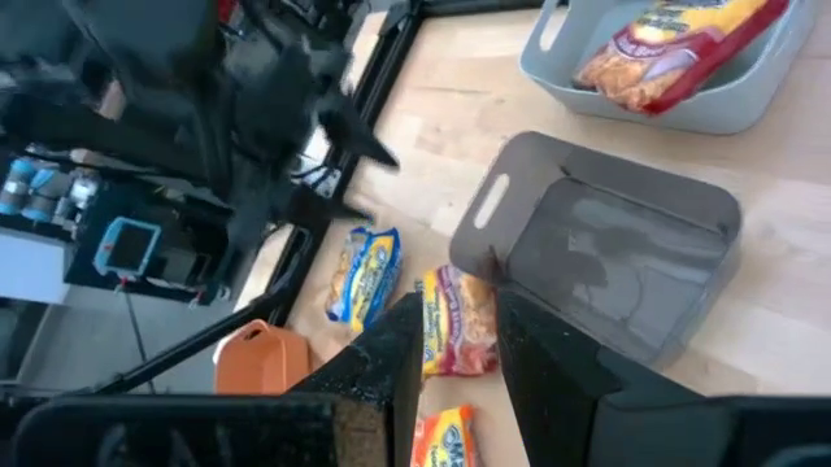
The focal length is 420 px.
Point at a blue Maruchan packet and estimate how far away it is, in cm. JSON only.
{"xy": [365, 279], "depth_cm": 53.2}
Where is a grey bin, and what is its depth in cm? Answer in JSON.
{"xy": [722, 110], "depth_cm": 29.7}
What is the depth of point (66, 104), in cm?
28.0
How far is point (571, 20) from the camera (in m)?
0.417
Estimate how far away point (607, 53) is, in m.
0.372
